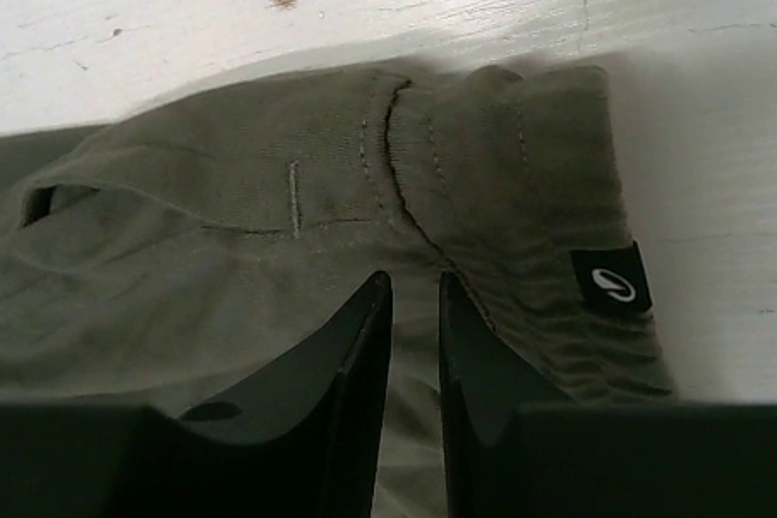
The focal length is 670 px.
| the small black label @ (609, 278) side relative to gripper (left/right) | Right. |
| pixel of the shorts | (234, 218) |
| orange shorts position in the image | Can't see any orange shorts. |
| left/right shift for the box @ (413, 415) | Not visible. |
